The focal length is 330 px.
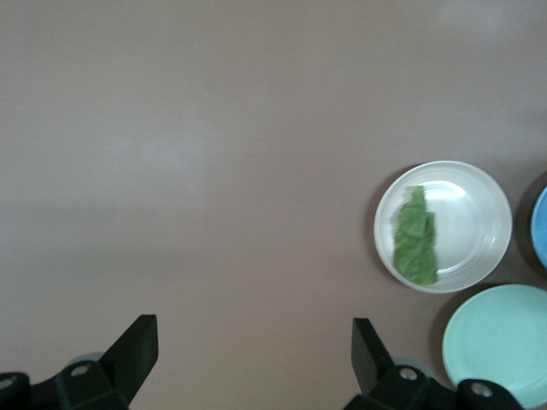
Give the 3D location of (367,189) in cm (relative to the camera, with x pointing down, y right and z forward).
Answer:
(-3.0, 14.0, 51.1)

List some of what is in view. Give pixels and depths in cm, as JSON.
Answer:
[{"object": "lettuce", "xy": [416, 240], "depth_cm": 49.1}, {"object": "beige plate", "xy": [470, 225], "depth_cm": 49.7}]

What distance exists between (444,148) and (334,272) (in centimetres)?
25.3

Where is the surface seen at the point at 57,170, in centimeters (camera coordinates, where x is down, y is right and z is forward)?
(-6.3, -36.0, 54.1)

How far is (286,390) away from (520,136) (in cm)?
54.1

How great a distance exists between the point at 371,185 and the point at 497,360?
0.335 metres

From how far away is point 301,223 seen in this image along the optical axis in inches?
20.57

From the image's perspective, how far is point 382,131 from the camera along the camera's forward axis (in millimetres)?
502

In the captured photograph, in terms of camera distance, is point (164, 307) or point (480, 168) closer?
point (480, 168)

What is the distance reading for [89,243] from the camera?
0.549 meters

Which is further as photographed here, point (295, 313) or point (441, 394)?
point (295, 313)

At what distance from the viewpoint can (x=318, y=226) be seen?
0.521 m

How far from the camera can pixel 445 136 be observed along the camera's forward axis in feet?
1.630

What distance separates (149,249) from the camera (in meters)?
0.543

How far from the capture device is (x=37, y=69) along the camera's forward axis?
20.82 inches

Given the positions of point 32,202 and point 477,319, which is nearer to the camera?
point 477,319

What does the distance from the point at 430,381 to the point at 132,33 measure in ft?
1.947

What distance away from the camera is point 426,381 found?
102 millimetres
